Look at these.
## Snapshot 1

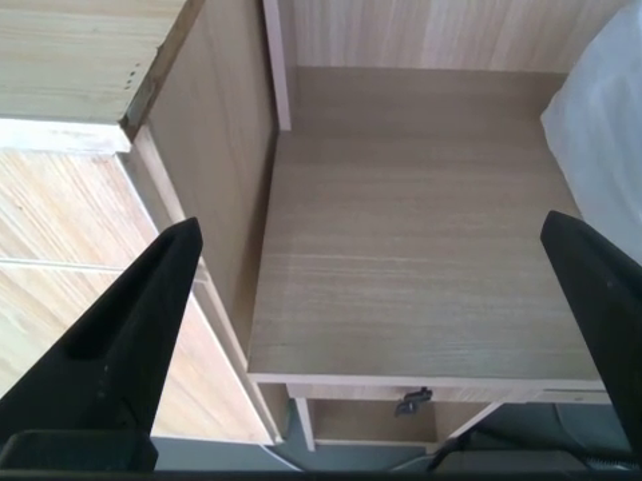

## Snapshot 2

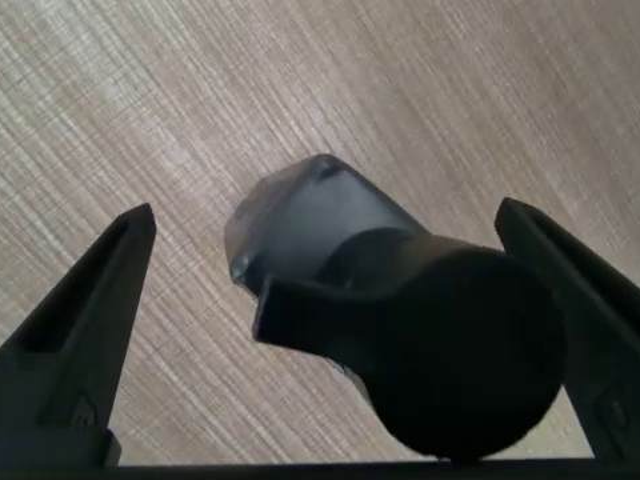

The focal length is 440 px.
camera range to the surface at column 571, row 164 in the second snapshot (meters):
0.218
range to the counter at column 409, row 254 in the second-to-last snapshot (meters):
0.484
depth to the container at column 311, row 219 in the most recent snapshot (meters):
0.089
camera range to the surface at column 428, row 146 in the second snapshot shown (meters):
0.200
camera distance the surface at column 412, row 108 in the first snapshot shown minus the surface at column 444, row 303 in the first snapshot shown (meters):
0.170
